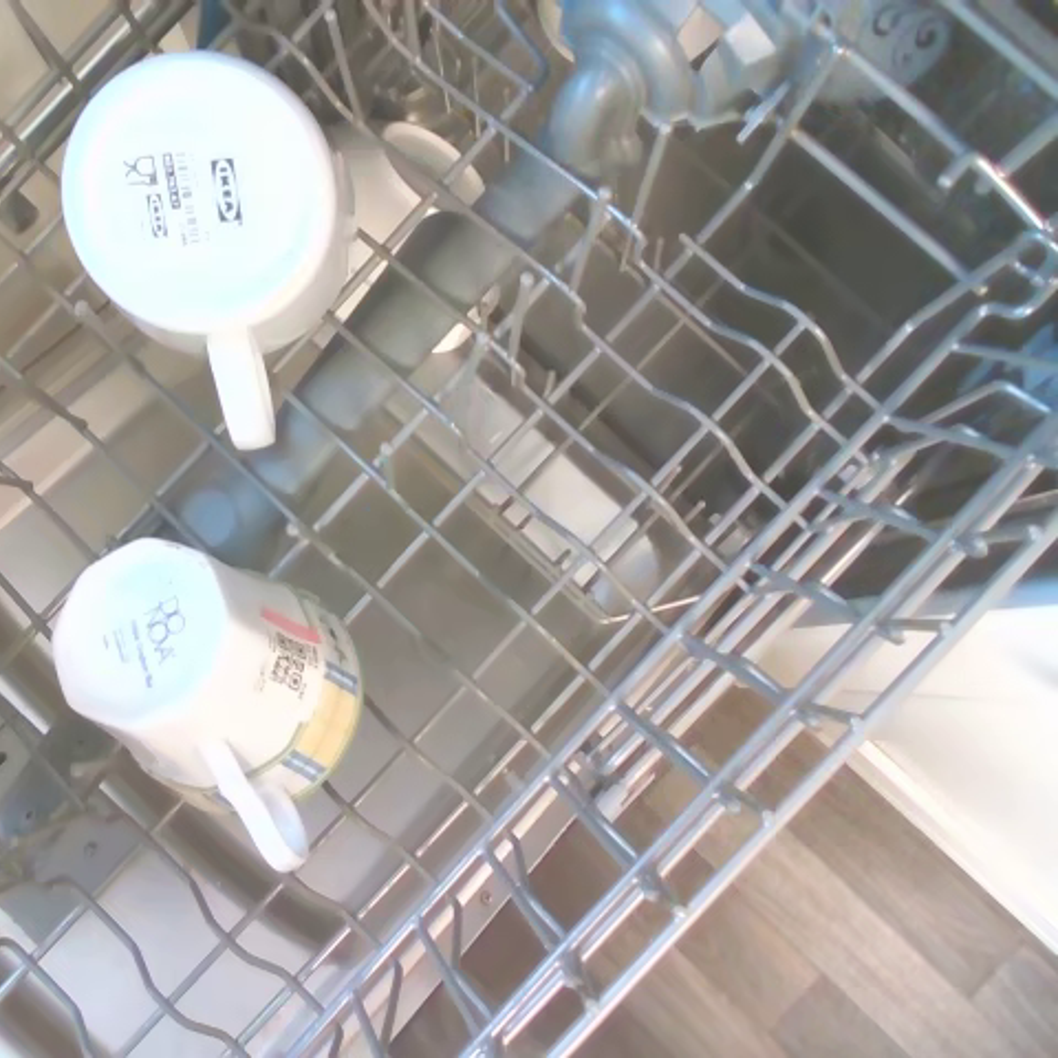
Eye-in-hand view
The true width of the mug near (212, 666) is 74 mm.
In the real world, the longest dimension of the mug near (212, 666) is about 104 mm.
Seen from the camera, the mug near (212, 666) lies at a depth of 390 mm.
